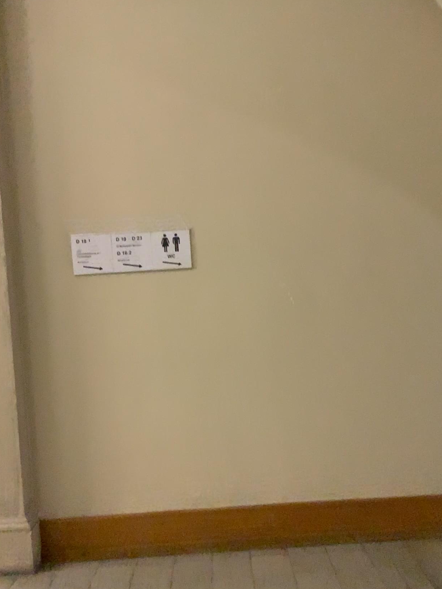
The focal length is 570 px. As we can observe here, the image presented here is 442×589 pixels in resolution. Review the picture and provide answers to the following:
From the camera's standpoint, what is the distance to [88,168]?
10.0 feet

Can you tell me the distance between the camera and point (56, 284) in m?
3.07

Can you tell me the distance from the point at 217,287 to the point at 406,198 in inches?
43.8

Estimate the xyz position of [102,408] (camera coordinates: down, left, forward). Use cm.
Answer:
(62, 64, 308)

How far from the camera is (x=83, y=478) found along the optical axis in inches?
122

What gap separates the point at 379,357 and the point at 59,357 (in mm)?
1725

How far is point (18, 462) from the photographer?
2978 millimetres

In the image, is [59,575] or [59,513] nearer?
[59,575]

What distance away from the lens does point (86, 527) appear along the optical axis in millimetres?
3077

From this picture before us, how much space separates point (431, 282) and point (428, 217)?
0.35 m

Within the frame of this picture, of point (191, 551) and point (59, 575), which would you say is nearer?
point (59, 575)

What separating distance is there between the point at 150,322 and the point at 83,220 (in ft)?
2.13

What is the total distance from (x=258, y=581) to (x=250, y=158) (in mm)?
2120

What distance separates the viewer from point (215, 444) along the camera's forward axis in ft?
10.1

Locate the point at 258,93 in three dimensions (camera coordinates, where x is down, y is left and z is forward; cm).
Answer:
(-106, -20, 304)

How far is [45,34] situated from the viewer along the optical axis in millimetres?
3036

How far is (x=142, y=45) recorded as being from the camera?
9.96ft

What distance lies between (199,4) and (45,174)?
3.95 feet

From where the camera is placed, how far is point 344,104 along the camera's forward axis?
9.96 feet

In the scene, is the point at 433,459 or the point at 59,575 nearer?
the point at 59,575

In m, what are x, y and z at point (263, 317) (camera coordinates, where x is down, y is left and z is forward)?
(0.12, -0.23, 3.07)
